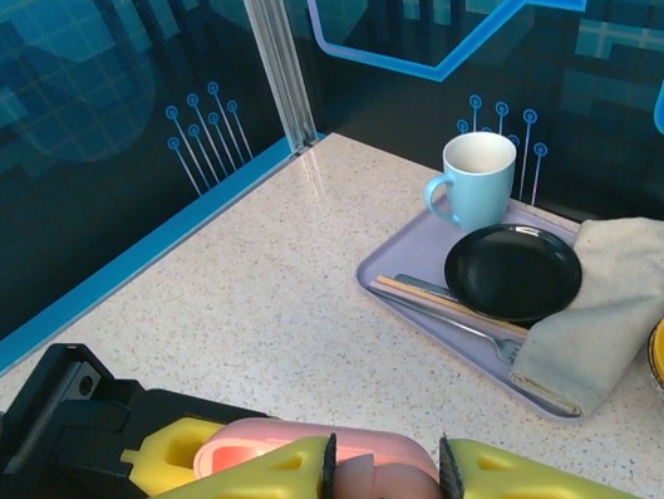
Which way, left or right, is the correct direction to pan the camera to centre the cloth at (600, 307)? Right
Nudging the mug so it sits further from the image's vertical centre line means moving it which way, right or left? Right
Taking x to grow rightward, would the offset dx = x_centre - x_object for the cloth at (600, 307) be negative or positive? Negative
